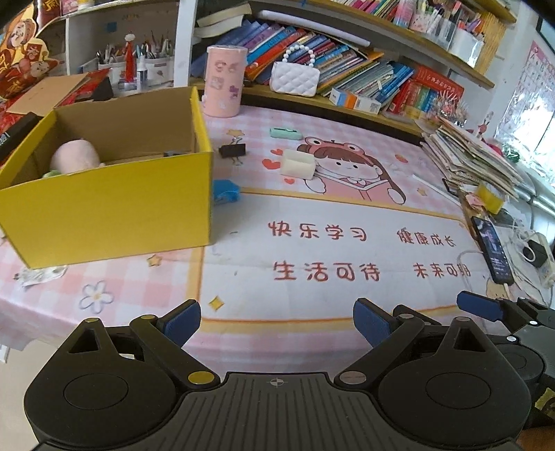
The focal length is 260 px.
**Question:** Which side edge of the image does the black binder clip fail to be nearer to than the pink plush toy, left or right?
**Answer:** Left

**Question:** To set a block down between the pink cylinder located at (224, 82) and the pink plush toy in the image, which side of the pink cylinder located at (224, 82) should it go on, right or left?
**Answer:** Left

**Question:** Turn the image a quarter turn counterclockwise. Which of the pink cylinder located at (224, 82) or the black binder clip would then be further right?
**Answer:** The black binder clip

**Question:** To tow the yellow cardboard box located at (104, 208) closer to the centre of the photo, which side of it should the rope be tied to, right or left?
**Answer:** Right

